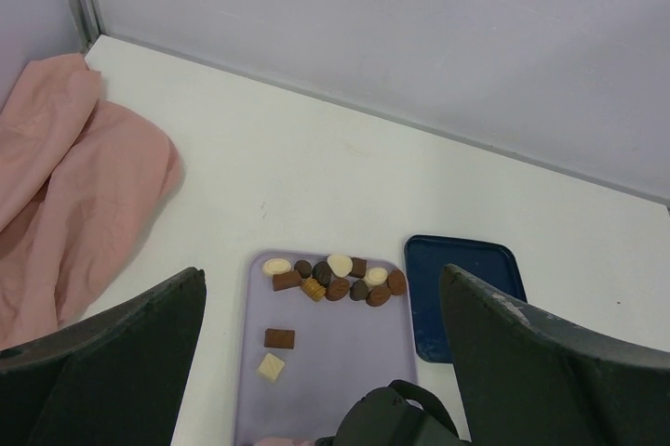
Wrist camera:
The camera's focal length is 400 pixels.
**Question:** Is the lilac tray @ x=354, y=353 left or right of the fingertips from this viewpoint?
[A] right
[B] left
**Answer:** A

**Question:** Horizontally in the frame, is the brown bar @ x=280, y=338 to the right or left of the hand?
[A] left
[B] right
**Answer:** A

